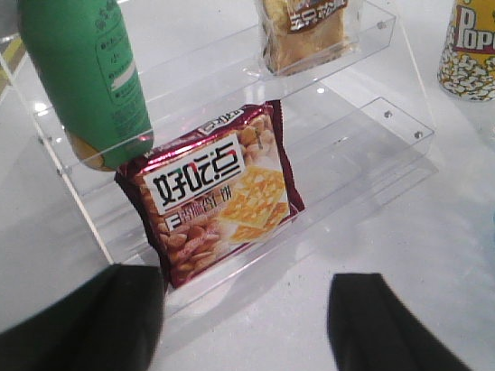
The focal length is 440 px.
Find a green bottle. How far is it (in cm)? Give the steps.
Position in the image: (75, 40)
Edges: (45, 90), (134, 66)
Size in the image = sqrt((134 - 45)^2 + (90 - 66)^2) = 92 px
Actual size ≈ 6.2 cm
Distance from the camera = focal length * actual size / size in the image = 440 * 6.2 / 92 = 29.7 cm
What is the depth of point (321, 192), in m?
0.47
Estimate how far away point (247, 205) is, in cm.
38.0
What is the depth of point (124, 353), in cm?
8.5
